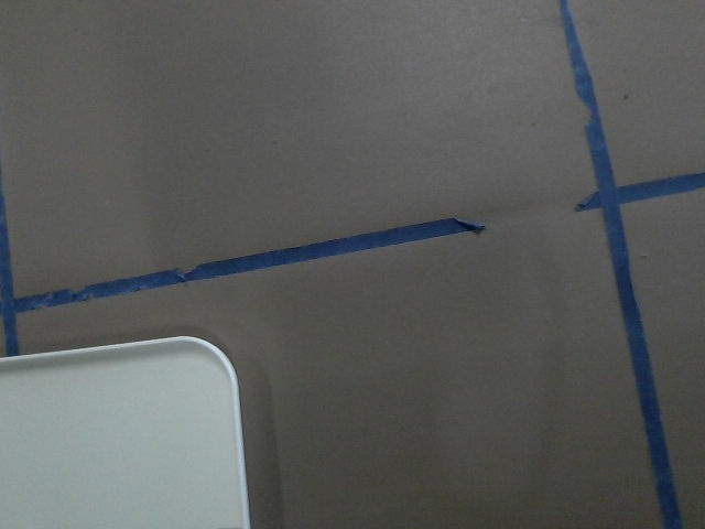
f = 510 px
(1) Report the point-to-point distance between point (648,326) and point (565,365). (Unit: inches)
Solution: 2.0 in.
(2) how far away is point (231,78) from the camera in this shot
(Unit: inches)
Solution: 13.5 in.
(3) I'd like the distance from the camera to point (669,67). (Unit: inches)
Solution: 11.9 in.
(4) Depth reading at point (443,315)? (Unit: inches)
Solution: 12.2 in.
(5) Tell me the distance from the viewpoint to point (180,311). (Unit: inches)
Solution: 13.2 in.
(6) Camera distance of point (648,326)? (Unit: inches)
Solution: 11.6 in.
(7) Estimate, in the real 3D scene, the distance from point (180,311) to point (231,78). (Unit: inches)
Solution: 6.3 in.
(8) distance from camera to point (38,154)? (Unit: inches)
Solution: 14.2 in.
